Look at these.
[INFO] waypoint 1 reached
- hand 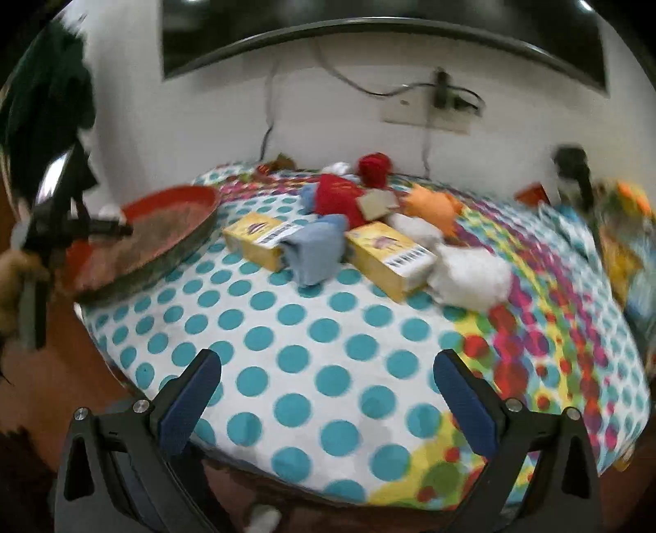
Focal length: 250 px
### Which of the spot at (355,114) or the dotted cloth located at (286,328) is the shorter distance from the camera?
I'd say the dotted cloth located at (286,328).

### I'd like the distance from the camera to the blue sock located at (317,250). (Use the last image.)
That's 22.4 centimeters.

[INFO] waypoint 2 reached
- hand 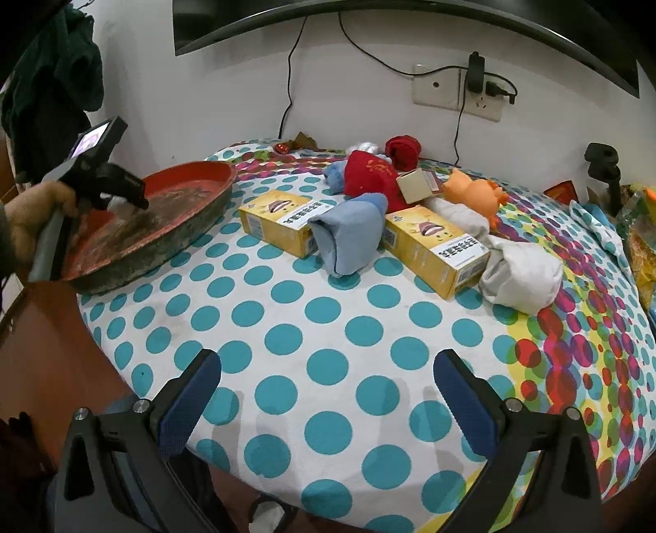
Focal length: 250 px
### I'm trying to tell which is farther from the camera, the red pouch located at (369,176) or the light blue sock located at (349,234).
The red pouch is the farther one.

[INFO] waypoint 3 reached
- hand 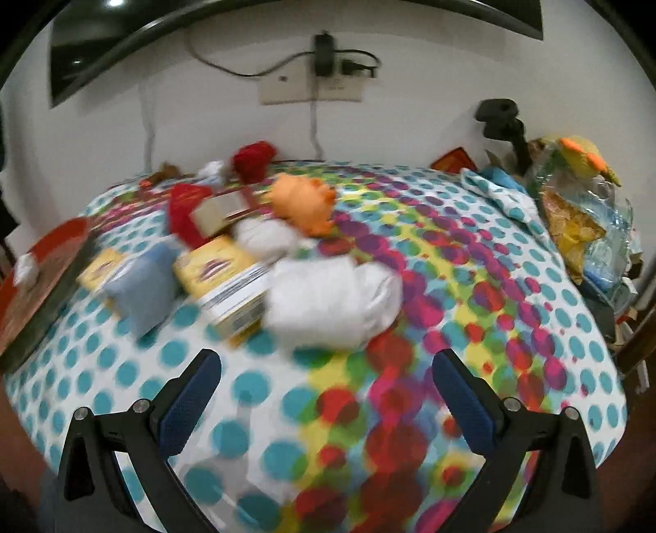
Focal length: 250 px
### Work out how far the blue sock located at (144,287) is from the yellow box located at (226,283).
approx 6.8 centimeters

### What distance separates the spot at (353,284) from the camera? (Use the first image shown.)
About 23.9 centimeters.

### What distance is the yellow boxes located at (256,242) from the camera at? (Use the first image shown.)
The yellow boxes located at (256,242) sits about 24.9 centimeters away.

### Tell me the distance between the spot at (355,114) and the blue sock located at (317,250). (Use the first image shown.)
Approximately 38.1 centimeters.

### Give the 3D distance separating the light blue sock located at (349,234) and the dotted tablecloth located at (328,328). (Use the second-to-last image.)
About 6.8 centimeters.

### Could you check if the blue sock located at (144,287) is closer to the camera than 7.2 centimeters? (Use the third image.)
no

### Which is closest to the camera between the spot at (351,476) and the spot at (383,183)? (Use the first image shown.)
The spot at (351,476) is nearer.

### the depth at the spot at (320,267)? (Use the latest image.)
Close to 14.6 centimeters.

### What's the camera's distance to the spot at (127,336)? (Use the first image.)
Close to 19.0 centimeters.

